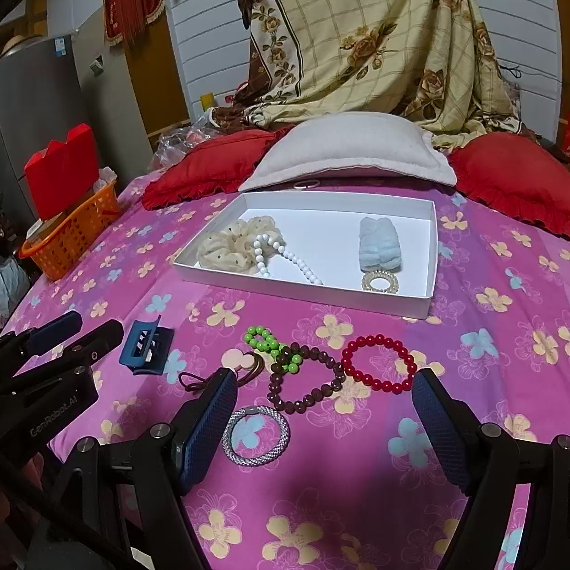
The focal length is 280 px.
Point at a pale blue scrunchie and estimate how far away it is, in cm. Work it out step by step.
Pixel: (380, 252)
Edge pixels: (359, 244), (399, 244)
Span in pixels = 399 - 359 = 40 px
Real span ≈ 4.7 cm
Distance = focal length * real span / span in pixels = 280 * 4.7 / 40 = 32.9 cm
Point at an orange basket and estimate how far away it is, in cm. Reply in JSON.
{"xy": [82, 233], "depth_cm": 49.2}
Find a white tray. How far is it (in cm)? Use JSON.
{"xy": [316, 223], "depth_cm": 43.1}
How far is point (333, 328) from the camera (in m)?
0.287
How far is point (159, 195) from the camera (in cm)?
61.8
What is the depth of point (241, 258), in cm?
36.0
